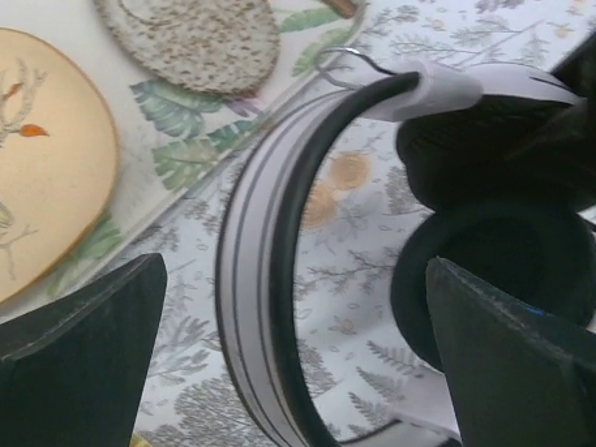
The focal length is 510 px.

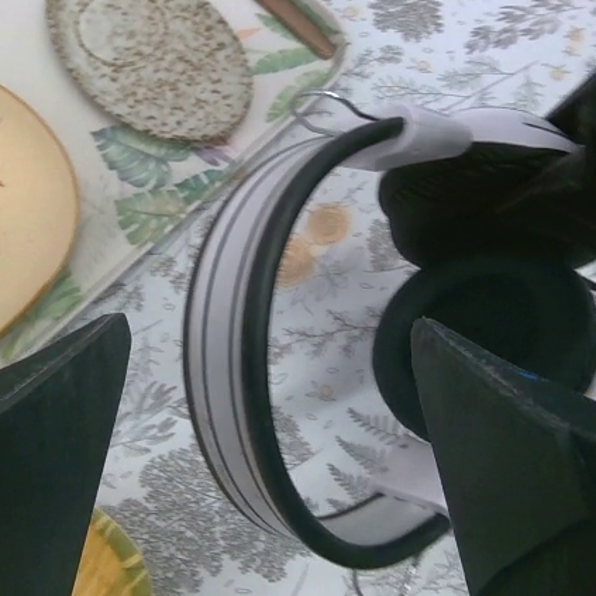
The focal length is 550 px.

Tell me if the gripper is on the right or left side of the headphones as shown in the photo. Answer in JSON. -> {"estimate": "left"}
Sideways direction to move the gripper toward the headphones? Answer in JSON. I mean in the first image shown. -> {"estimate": "right"}
